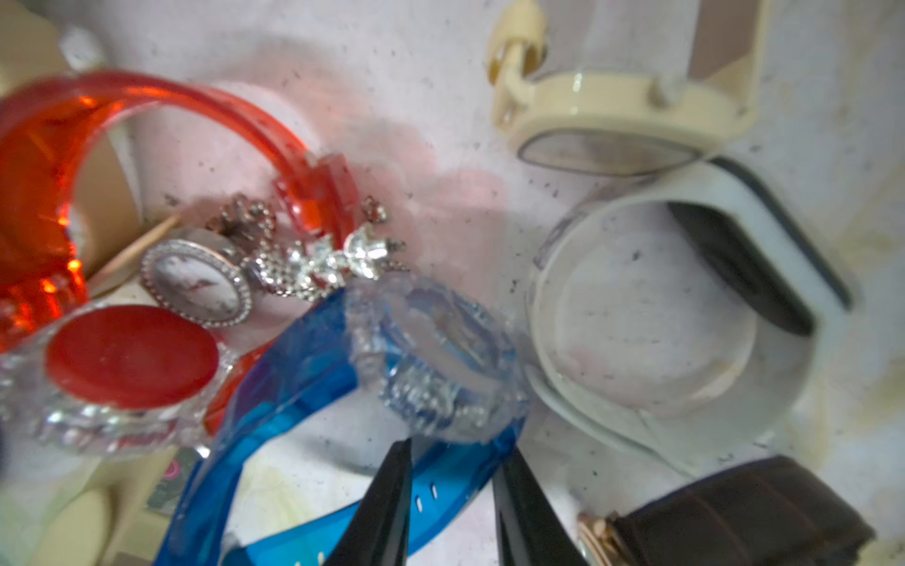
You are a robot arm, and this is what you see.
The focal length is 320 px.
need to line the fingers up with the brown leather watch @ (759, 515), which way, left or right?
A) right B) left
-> A
